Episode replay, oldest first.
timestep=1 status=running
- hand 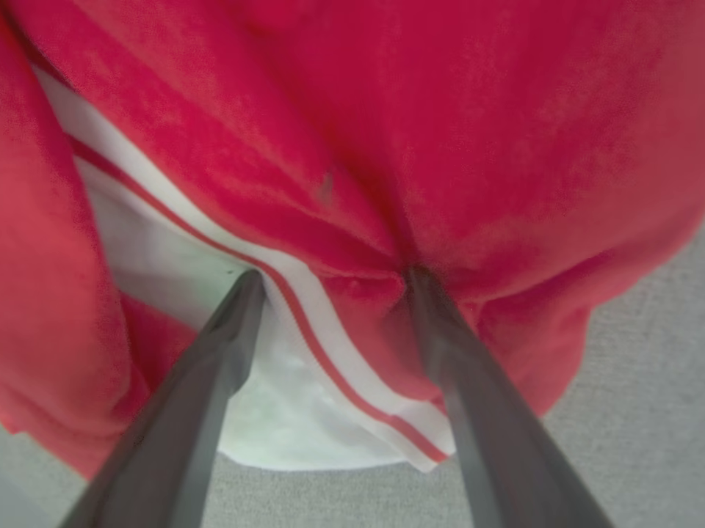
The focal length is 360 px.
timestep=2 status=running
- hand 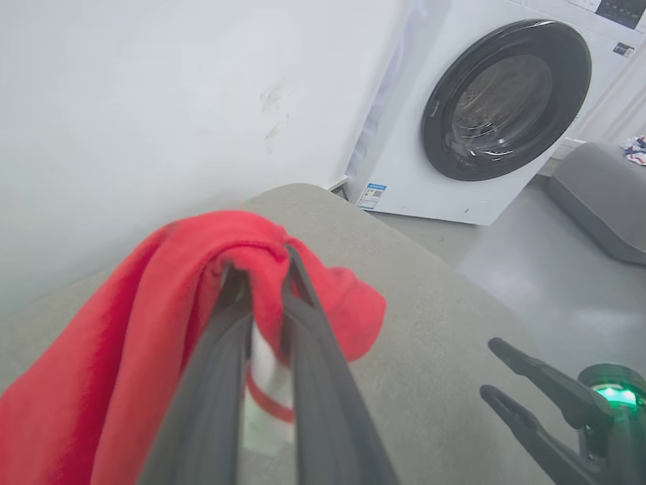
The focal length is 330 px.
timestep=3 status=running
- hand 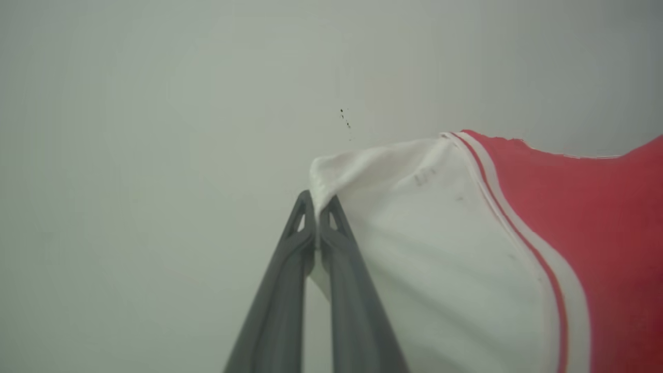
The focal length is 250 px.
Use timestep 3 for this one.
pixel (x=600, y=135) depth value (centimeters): 48
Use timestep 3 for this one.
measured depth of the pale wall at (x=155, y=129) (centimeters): 43
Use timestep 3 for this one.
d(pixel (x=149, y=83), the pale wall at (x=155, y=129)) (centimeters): 8
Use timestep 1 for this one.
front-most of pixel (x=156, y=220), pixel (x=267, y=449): pixel (x=156, y=220)
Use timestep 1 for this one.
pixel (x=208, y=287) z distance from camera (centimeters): 11
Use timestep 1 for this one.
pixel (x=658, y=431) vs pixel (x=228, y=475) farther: pixel (x=228, y=475)
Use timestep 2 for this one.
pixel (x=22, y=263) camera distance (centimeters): 41
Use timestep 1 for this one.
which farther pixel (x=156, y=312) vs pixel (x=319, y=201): pixel (x=156, y=312)
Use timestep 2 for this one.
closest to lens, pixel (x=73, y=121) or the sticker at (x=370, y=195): pixel (x=73, y=121)
